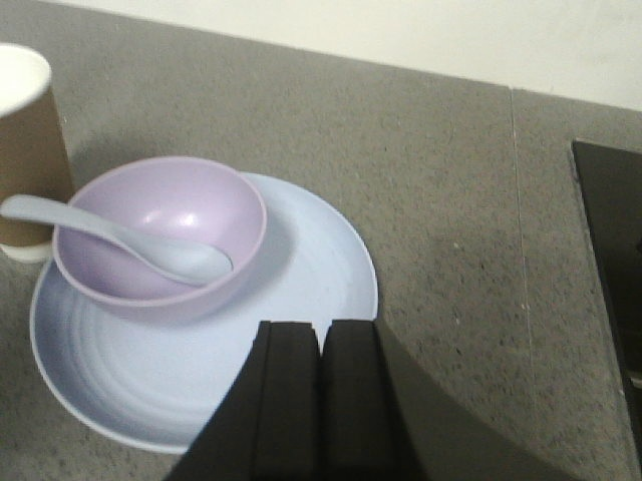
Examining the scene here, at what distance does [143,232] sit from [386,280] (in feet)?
0.606

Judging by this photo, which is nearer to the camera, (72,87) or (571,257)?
(571,257)

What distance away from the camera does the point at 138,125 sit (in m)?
0.497

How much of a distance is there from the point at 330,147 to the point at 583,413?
12.10 inches

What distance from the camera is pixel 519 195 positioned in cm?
46.3

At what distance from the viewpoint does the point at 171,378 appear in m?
0.301

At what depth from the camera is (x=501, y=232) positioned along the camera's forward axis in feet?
1.396

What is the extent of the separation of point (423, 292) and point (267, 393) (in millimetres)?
303

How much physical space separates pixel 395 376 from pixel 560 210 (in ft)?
1.381

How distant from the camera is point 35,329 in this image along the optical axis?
0.297 metres

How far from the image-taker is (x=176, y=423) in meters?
0.278

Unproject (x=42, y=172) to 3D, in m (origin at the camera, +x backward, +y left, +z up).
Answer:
(-0.328, 0.182, 0.034)

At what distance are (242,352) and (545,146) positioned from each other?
1.272 feet

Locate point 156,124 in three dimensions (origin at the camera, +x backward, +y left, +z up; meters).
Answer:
(-0.500, 0.165, 0.101)

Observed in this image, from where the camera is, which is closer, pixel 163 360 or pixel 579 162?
pixel 163 360

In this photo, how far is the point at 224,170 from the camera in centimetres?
36.4

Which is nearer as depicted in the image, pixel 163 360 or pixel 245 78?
pixel 163 360

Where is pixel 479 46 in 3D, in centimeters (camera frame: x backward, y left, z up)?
(-58.8, -18.6, 21.0)

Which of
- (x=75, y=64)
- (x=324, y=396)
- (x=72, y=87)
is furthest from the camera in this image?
(x=75, y=64)

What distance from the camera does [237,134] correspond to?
19.60 inches

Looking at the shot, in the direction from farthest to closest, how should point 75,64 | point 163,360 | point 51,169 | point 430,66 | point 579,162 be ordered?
1. point 430,66
2. point 75,64
3. point 579,162
4. point 51,169
5. point 163,360

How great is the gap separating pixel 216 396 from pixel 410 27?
0.479 m

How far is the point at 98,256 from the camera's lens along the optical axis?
332 millimetres
